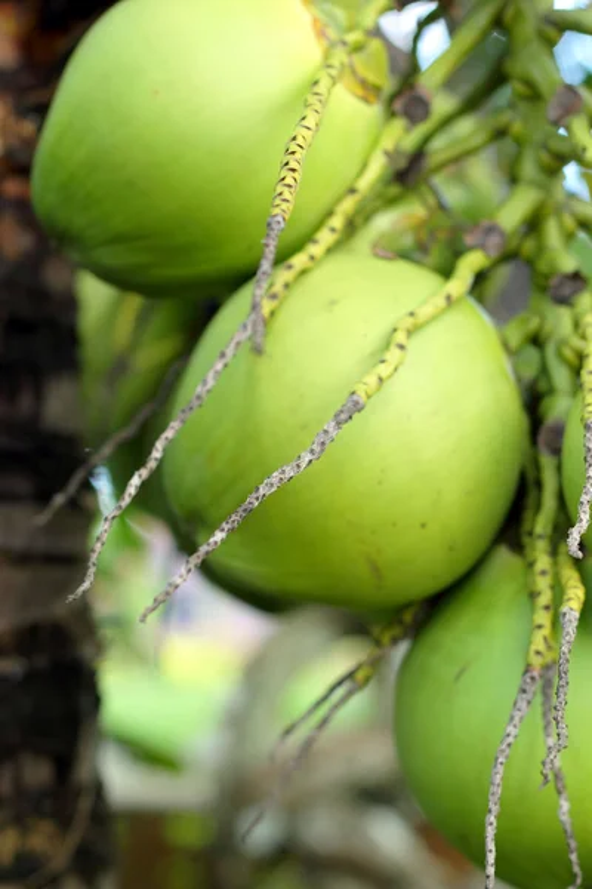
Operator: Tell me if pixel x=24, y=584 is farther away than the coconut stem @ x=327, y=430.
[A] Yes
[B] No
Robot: A
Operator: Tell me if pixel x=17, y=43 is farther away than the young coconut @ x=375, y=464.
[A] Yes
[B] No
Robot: A
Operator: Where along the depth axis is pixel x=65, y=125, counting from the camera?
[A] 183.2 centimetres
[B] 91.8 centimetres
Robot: B
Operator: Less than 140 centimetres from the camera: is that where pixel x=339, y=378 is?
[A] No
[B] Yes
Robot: B
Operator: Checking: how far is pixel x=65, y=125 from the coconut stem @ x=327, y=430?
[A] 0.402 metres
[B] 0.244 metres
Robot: B
